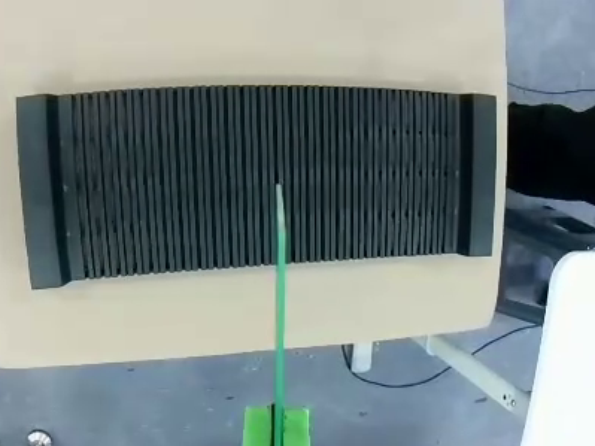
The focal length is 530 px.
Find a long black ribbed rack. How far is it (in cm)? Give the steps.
Pixel: (145, 179)
Edge pixels: (254, 87), (266, 264)
Size in pixels = sqrt((266 - 254)^2 + (264 - 87)^2) = 177 px
Real size: about 17.6 cm
Distance from the camera = focal length * real size / size in pixels = 530 * 17.6 / 177 = 52.7 cm
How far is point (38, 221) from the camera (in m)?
0.451
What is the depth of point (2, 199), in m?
0.482
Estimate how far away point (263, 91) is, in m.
0.488
